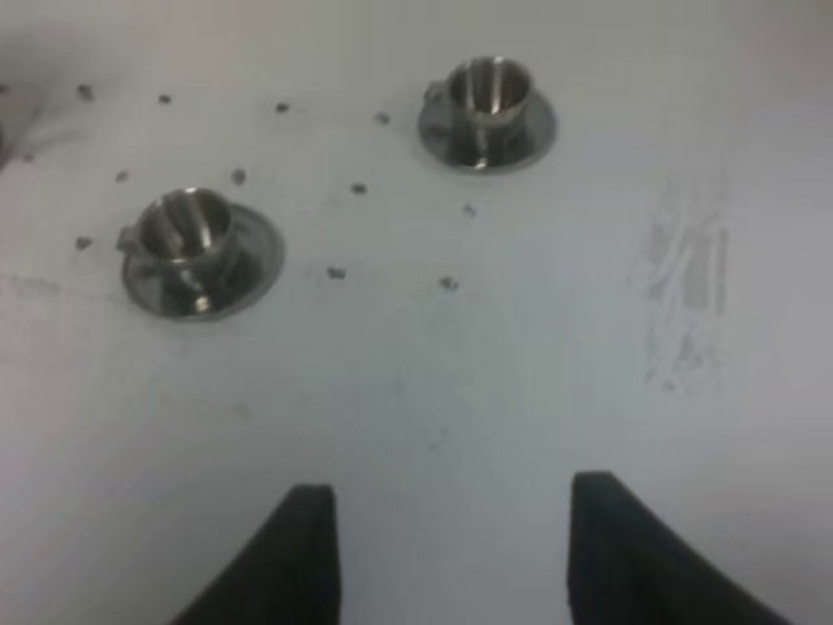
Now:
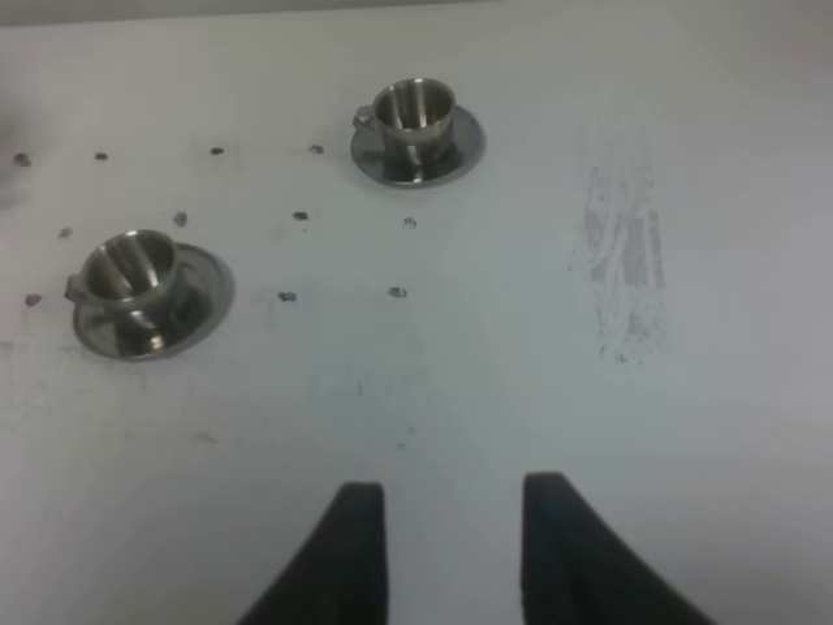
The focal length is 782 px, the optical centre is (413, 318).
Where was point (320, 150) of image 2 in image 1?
[387, 120]
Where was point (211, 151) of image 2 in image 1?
[276, 108]
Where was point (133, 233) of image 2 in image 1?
[192, 190]
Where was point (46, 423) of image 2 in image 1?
[86, 372]
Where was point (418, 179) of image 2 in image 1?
[483, 163]
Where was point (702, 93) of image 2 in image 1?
[792, 107]
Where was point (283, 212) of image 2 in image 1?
[340, 182]
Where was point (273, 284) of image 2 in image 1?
[324, 258]
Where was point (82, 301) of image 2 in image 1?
[133, 253]
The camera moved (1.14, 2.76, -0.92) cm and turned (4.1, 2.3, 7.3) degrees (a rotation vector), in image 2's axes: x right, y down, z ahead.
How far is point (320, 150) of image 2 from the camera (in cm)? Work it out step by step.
Match in image 1: (387, 120)
Lens distortion: small
With the camera's turn undone = (387, 120) rotated by (-4.1, -2.3, -7.3) degrees = (335, 185)
Parallax in y = 185 − 150 = 35 px
Pixels from centre = 185 − 318 = -133 px
Depth = (focal length × move down − pixels from centre × move ahead) ÷ parallax = (782 × 2.76 − (-133) × (-0.92)) ÷ 35 = (2158.32 − 122.36) ÷ 35 = 2035.96 ÷ 35 = 58.2 cm
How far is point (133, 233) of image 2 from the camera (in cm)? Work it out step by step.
Match in image 1: (192, 190)
Lens distortion: small
With the camera's turn undone = (192, 190) rotated by (-4.1, -2.3, -7.3) degrees = (149, 277)
Parallax in y = 277 − 233 = 44 px
Pixels from centre = 277 − 318 = -41 px
Depth = (focal length × move down − pixels from centre × move ahead) ÷ parallax = (782 × 2.76 − (-41) × (-0.92)) ÷ 44 = (2158.32 − 37.72) ÷ 44 = 2120.6 ÷ 44 = 48.2 cm
